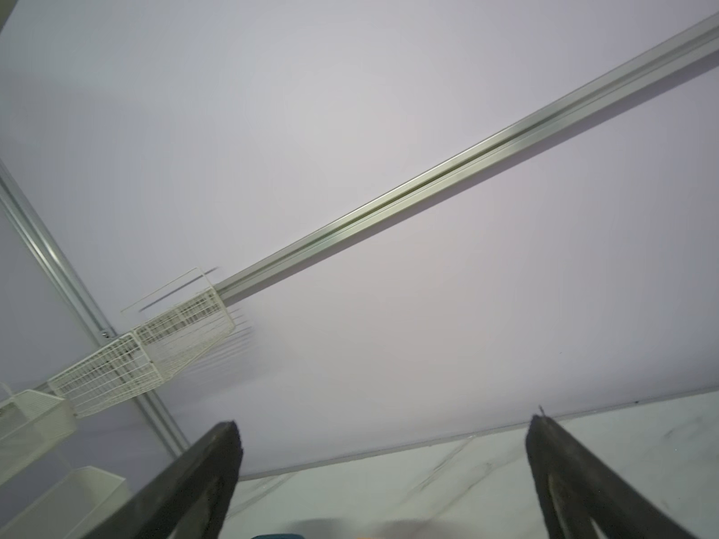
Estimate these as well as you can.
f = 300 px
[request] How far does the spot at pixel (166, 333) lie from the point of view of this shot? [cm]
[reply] 68.2
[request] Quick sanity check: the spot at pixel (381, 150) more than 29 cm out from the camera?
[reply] yes
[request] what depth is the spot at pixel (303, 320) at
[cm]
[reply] 56.8
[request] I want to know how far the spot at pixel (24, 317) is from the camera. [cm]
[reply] 66.5
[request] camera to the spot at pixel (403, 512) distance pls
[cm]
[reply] 44.8
